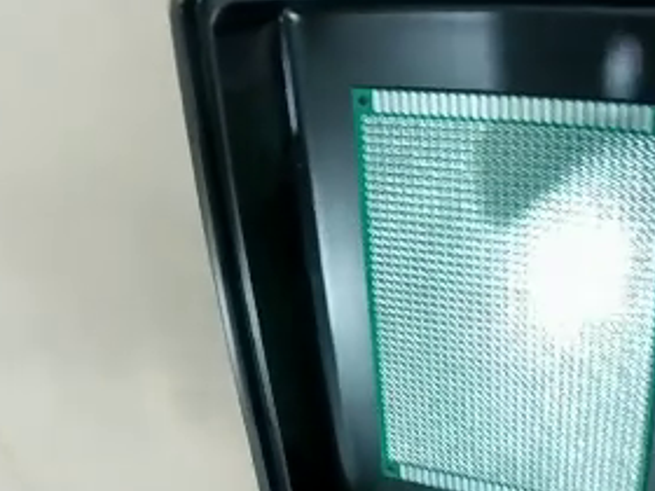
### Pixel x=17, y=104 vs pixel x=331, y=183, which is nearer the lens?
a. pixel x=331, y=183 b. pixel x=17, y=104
a

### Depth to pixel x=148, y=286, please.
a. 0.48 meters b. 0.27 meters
b

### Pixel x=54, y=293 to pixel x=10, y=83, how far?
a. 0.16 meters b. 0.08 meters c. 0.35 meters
b

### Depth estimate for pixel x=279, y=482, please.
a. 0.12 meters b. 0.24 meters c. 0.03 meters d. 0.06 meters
b

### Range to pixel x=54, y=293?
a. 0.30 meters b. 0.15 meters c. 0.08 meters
a

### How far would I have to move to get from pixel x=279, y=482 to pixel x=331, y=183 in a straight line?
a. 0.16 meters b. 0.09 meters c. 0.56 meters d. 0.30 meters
b

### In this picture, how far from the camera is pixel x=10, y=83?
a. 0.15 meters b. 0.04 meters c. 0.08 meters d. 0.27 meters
d

